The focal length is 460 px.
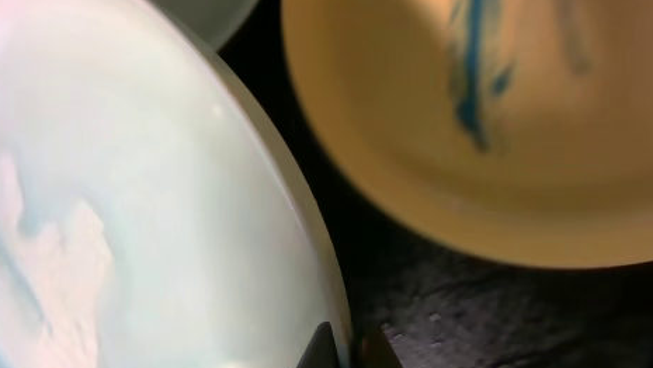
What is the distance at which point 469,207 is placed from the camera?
0.151 meters

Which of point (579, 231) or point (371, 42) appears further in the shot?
point (371, 42)

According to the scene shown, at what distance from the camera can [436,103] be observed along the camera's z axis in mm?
165

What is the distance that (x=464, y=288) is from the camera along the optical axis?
16.8cm

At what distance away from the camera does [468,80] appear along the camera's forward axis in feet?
0.532

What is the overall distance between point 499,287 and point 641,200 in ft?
0.179

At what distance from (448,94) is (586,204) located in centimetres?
5.9

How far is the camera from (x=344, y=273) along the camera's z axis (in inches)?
7.06

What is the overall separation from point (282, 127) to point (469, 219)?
83 millimetres

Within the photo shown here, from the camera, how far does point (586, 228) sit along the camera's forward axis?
140 mm

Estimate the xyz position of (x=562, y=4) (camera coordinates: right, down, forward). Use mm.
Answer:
(79, -60, 151)

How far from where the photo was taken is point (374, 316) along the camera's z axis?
175 mm

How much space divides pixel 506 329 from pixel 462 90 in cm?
8.8

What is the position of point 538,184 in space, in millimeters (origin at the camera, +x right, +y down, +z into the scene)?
(72, 0, 152)

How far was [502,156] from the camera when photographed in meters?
0.157

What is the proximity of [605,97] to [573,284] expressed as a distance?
6.6 cm

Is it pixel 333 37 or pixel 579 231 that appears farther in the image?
pixel 333 37

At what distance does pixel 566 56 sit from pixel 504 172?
4.4 centimetres

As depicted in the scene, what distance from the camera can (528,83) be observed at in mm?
156

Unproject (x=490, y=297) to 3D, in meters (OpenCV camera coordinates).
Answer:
(0.061, 0.042, 0.166)
